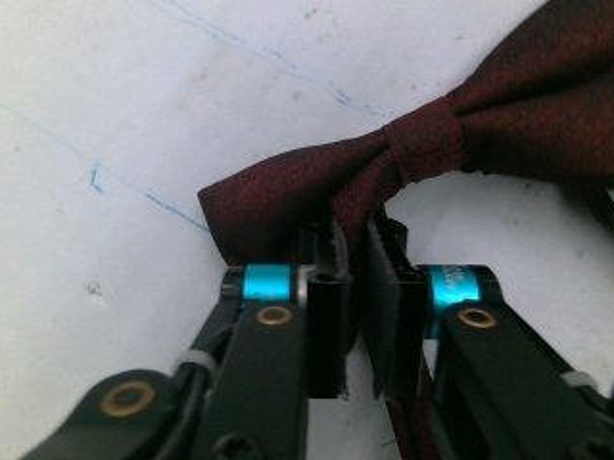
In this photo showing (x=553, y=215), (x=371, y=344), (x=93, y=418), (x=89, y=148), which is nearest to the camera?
(x=93, y=418)

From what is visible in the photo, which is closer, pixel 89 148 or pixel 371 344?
pixel 371 344

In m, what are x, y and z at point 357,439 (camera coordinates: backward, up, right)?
(-0.112, -0.057, 0.014)

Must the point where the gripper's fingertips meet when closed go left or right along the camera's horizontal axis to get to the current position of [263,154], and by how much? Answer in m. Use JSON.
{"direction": "left", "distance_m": 0.023}

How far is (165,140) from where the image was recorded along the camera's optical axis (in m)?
0.130

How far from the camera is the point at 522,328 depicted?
0.069 meters

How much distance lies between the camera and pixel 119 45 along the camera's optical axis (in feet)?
0.445

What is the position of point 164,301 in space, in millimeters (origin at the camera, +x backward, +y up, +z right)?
(-124, -21, -42)

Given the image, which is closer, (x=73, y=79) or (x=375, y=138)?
(x=375, y=138)

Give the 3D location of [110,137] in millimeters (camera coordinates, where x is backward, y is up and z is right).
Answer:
(-132, 30, -62)

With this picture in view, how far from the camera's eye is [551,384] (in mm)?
53

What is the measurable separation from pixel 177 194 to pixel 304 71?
0.054 metres

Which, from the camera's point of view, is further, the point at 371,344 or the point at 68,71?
the point at 68,71

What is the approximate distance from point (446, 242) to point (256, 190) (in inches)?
2.17

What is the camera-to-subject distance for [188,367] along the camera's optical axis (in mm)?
64

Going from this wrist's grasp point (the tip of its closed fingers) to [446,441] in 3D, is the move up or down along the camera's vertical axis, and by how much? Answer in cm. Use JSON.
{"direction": "down", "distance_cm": 2.7}

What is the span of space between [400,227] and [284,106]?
0.056 m

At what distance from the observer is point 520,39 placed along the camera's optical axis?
0.088 metres

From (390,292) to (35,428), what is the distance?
11.8 centimetres

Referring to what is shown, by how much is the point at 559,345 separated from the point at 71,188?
0.490ft

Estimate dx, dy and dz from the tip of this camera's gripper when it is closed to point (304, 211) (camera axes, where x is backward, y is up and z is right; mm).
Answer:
(18, 12, -11)

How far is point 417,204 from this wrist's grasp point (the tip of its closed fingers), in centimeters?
2.6

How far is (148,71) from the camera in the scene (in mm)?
133

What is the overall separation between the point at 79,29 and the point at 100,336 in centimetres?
10.1

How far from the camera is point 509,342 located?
0.203 ft

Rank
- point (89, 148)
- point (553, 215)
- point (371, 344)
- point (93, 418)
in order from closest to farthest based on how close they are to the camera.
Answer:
point (93, 418) < point (371, 344) < point (553, 215) < point (89, 148)

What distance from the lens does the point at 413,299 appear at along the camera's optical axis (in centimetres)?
7.4
